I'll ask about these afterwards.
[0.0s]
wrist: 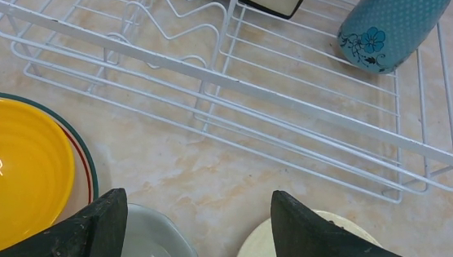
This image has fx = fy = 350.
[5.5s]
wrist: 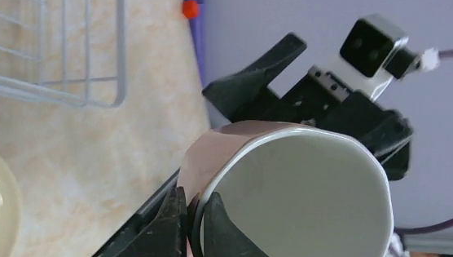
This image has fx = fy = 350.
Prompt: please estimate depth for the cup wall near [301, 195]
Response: 178 mm.

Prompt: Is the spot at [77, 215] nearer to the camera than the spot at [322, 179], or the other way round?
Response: The spot at [322, 179].

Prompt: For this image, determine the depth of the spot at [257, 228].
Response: 185 mm.

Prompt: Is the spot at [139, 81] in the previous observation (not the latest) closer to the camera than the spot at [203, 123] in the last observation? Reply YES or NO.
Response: YES.

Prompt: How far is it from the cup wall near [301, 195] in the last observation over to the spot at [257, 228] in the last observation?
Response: 29 mm.

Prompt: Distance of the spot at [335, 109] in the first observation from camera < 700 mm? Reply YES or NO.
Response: YES.

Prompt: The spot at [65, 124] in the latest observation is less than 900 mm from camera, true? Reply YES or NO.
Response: YES.

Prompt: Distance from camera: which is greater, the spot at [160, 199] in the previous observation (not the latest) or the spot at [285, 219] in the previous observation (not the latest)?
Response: The spot at [160, 199] in the previous observation (not the latest).

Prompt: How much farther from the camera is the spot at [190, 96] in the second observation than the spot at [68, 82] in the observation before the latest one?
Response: 389 mm.

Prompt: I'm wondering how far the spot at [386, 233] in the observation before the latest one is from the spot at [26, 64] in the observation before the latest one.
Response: 380 mm.

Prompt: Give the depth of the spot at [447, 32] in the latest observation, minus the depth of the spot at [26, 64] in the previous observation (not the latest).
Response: 341 mm.

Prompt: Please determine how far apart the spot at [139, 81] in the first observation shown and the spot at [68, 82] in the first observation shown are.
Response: 71 mm.

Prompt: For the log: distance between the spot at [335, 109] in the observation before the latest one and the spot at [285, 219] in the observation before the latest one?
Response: 307 mm.

